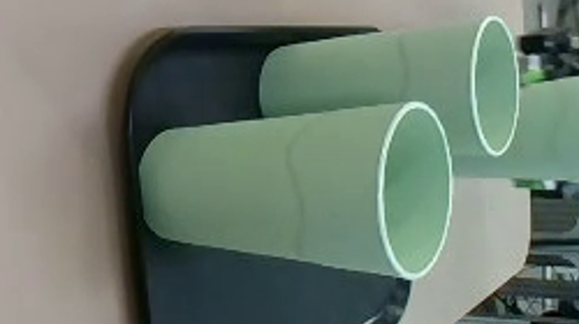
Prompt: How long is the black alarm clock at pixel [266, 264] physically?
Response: black alarm clock not visible

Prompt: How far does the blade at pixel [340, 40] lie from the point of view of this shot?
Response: not in view

